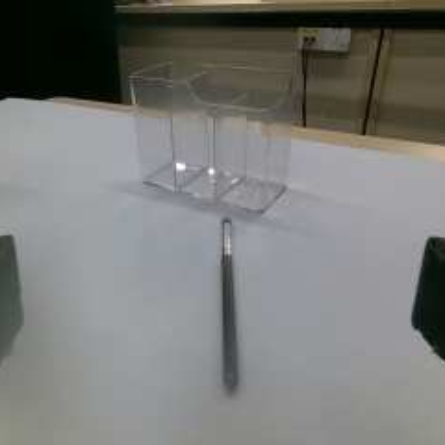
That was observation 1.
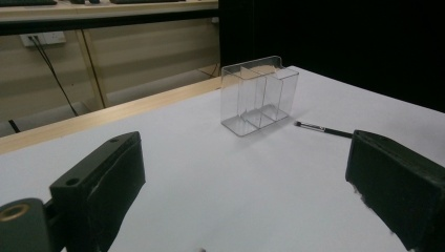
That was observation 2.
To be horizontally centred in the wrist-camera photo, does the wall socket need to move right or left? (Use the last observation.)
Right
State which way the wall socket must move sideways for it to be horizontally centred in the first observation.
Left
